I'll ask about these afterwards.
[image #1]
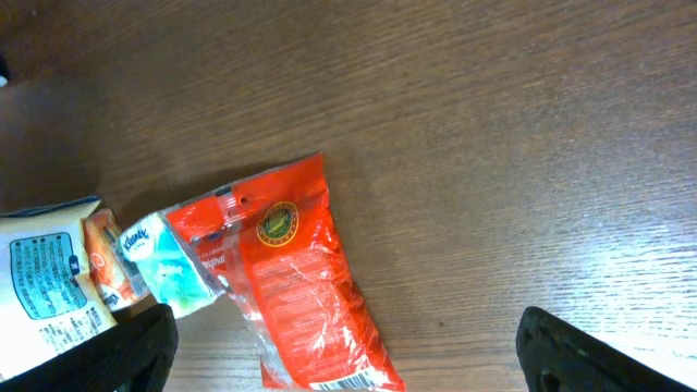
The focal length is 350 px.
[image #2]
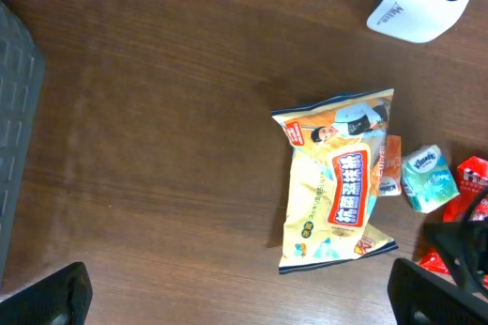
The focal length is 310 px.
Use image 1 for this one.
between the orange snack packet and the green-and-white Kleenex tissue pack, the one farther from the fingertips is the orange snack packet.
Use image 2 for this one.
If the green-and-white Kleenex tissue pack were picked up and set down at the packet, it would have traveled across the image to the left.
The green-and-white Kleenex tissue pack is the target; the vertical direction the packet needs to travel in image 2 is up.
